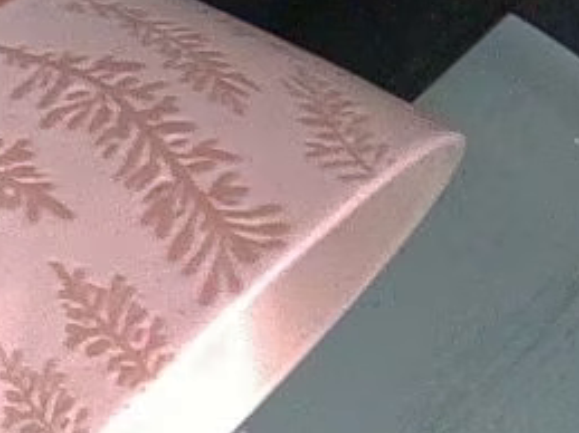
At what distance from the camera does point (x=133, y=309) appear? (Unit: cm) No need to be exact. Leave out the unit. 11
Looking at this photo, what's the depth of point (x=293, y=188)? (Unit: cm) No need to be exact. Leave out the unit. 12
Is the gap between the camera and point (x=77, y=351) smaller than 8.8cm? no
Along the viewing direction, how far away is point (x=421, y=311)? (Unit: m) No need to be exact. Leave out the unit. 0.77
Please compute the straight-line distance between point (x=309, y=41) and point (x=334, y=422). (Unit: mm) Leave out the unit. 480
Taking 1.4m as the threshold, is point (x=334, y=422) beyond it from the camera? no
